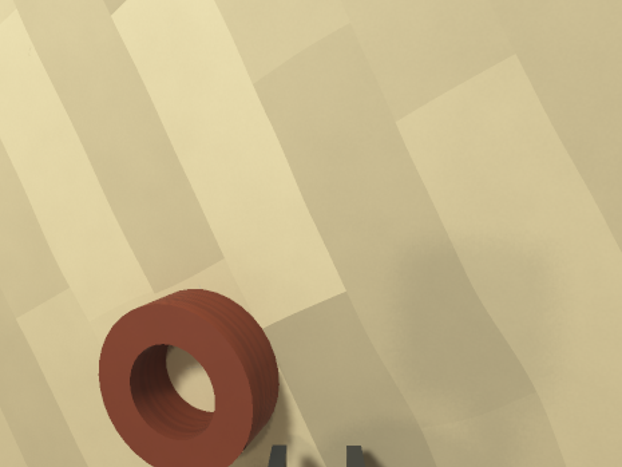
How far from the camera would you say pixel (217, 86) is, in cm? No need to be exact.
Approx. 15 cm
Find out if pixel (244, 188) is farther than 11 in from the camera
No
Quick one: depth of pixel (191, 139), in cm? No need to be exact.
Approx. 16 cm
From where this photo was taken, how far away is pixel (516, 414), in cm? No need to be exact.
Approx. 14 cm
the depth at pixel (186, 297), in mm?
Approx. 156 mm
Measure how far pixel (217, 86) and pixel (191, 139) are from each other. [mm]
Approx. 19 mm
